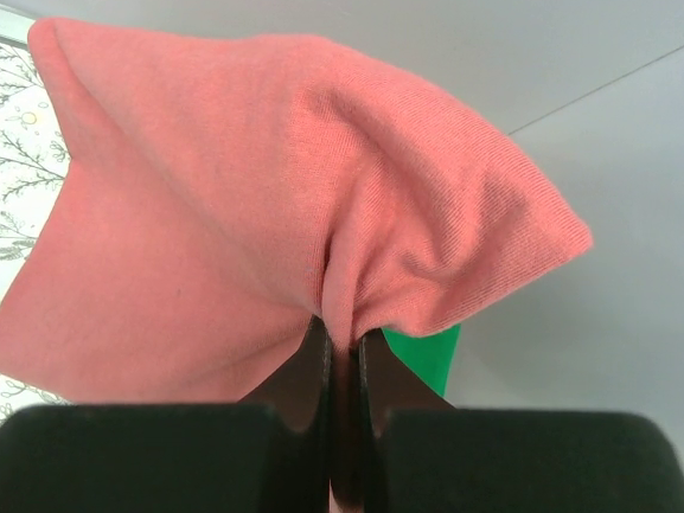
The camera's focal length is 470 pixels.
The spot at (212, 262) lies at roughly 17.9cm from the camera.
The spot at (179, 377) lies at roughly 19.8cm from the camera.
The spot at (657, 352) lies at roughly 26.3cm from the camera.
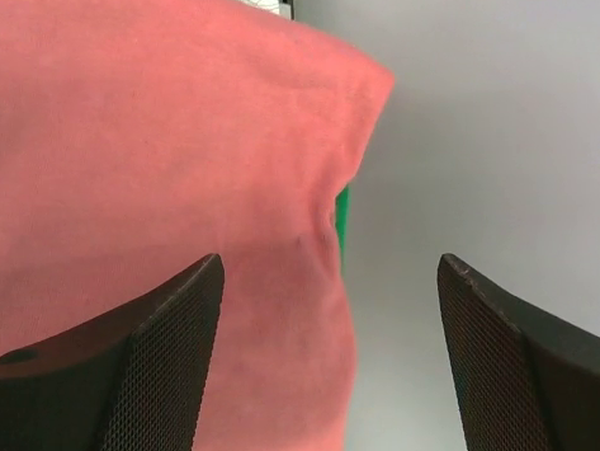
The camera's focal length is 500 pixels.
The spot at (52, 108) lies at roughly 14.6cm from the camera.
The spot at (109, 320) lies at roughly 9.7cm from the camera.
The spot at (464, 135) lies at roughly 24.9cm from the camera.
